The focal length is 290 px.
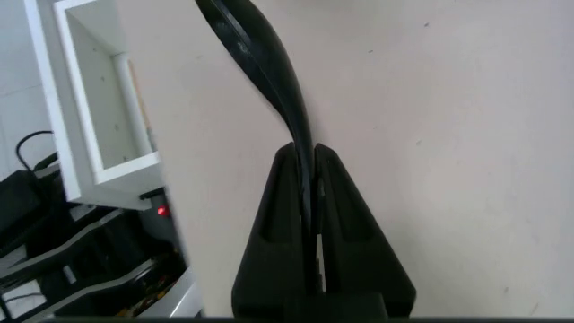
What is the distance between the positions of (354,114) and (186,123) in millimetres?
84

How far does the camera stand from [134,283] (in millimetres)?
690

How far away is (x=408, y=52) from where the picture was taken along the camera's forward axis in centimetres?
15.4

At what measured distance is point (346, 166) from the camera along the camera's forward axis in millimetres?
141

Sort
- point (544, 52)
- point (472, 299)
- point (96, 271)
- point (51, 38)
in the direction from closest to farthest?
point (472, 299)
point (544, 52)
point (51, 38)
point (96, 271)

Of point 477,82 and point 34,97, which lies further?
point 34,97

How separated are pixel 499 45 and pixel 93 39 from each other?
0.633 metres

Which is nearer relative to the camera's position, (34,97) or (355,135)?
(355,135)

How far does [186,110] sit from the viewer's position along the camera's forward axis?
0.484ft

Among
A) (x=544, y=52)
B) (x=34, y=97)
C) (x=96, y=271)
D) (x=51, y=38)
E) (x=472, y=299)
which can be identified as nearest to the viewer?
(x=472, y=299)

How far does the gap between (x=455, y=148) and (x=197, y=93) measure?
13.2cm

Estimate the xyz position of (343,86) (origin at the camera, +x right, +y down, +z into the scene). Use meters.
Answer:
(0.031, -0.039, 0.150)

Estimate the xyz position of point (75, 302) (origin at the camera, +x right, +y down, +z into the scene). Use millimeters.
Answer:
(-464, 312, 654)

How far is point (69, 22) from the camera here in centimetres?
48.0

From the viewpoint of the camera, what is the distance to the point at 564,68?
152 mm

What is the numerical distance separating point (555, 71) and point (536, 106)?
24mm

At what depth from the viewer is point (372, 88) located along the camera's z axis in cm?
14.9

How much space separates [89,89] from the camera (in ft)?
1.515

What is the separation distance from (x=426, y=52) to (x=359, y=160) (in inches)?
2.78

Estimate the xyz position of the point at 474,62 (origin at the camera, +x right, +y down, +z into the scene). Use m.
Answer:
(0.101, -0.053, 0.152)

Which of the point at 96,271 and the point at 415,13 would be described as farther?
the point at 96,271

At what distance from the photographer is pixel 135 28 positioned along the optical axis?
158mm
